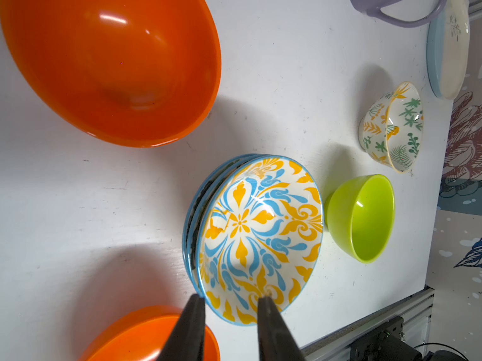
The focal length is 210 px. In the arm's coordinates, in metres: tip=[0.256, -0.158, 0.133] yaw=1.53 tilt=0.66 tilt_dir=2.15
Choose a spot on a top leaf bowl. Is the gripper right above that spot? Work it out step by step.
Top leaf bowl: at (261, 231)
Where the gripper would land: (197, 266)
Gap right in the picture ~ 0.083 m
Gap up in the picture ~ -0.005 m (measured in the arm's xy plane; from this camera angle, the point appears above the landing spot)
Picture right, in the arm's axes = (cos(yaw), sin(yaw)) = (cos(1.53), sin(1.53)) = (0.041, 0.999)
Picture up, in the arm's axes = (-sin(yaw), cos(yaw)) = (-0.999, 0.041)
Move = gap right * picture right + gap up * picture up = 0.083 * (0.041, 0.999) + (-0.005) * (-0.999, 0.041) = (0.008, 0.083) m
Goal = tip + move = (0.256, -0.158) + (0.008, 0.083) = (0.264, -0.075) m
Length of the move = sqrt(0.008**2 + 0.083**2) = 0.083 m
Lined up (within 0.02 m)? 0.083 >= 0.02, so no
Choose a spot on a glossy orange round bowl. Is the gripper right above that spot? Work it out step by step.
Glossy orange round bowl: at (118, 62)
Where the gripper would land: (197, 266)
Gap right in the picture ~ -0.032 m
Gap up in the picture ~ 0.128 m
Picture right, in the arm's axes = (cos(yaw), sin(yaw)) = (cos(1.53), sin(1.53)) = (0.041, 0.999)
Picture up, in the arm's axes = (-sin(yaw), cos(yaw)) = (-0.999, 0.041)
Move = gap right * picture right + gap up * picture up = -0.032 * (0.041, 0.999) + 0.128 * (-0.999, 0.041) = (-0.129, -0.027) m
Goal = tip + move = (0.256, -0.158) + (-0.129, -0.027) = (0.127, -0.185) m
Length of the move = sqrt((-0.129)**2 + (-0.027)**2) = 0.132 m
Lined up (within 0.02 m)? 0.132 >= 0.02, so no
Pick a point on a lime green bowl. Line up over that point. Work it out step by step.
Lime green bowl: at (349, 209)
Where the gripper would land: (197, 266)
Gap right in the picture ~ 0.203 m
Gap up in the picture ~ 0.006 m
Picture right, in the arm's axes = (cos(yaw), sin(yaw)) = (cos(1.53), sin(1.53)) = (0.041, 0.999)
Picture up, in the arm's axes = (-sin(yaw), cos(yaw)) = (-0.999, 0.041)
Move = gap right * picture right + gap up * picture up = 0.203 * (0.041, 0.999) + 0.006 * (-0.999, 0.041) = (0.002, 0.203) m
Goal = tip + move = (0.256, -0.158) + (0.002, 0.203) = (0.258, 0.045) m
Length of the move = sqrt(0.002**2 + 0.203**2) = 0.203 m
Already lined up (within 0.02 m)? 0.203 >= 0.02, so no
